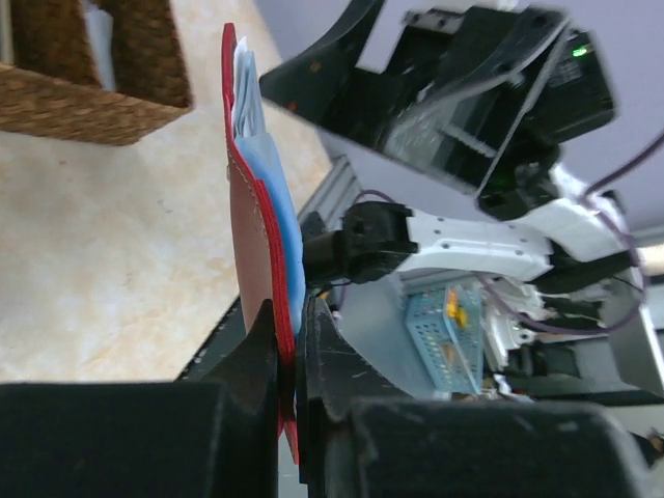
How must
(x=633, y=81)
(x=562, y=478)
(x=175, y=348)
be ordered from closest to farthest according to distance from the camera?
1. (x=562, y=478)
2. (x=175, y=348)
3. (x=633, y=81)

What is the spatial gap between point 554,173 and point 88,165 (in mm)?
412

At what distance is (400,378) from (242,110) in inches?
28.67

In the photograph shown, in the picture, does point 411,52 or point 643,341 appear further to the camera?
point 643,341

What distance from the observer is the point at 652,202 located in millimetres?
769

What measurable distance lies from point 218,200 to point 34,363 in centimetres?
25.5

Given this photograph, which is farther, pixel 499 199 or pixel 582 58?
pixel 499 199

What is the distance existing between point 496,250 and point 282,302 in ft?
1.614

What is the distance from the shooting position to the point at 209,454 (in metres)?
0.033

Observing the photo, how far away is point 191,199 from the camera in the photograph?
0.447 meters

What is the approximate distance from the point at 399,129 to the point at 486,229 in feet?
1.298

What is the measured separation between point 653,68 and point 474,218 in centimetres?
32.8

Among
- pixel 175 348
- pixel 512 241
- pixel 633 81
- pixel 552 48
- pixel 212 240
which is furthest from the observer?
pixel 633 81

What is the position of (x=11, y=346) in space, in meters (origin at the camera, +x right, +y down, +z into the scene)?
(-0.203, 0.062, 0.266)

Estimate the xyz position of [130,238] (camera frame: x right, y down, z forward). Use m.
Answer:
(-0.172, -0.009, 0.368)

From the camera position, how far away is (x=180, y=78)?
0.368 meters

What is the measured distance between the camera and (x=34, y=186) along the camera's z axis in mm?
304

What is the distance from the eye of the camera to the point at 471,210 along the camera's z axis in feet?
2.744

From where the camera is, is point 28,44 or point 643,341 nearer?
point 28,44

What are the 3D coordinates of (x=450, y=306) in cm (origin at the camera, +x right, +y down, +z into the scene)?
(27.3, 13.4, 106.5)

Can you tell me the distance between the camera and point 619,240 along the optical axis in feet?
1.693

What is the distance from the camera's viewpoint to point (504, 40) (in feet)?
0.790

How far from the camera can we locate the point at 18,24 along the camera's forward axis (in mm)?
309
